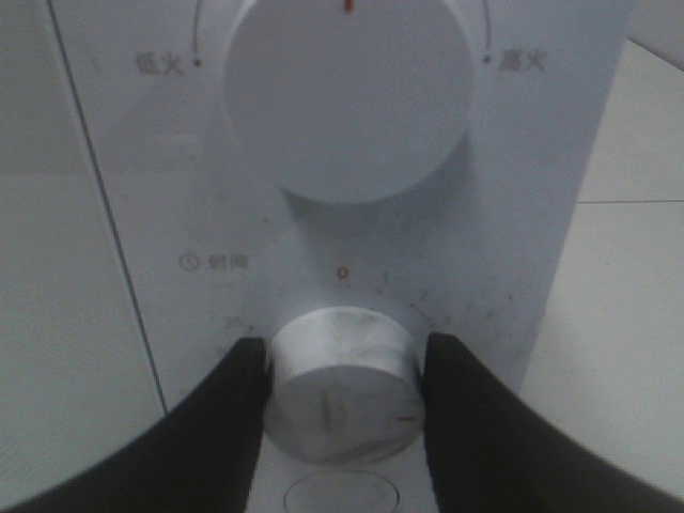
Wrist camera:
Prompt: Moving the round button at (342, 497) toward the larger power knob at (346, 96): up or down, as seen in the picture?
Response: Up

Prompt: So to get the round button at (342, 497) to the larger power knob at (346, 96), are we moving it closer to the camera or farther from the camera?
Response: Closer

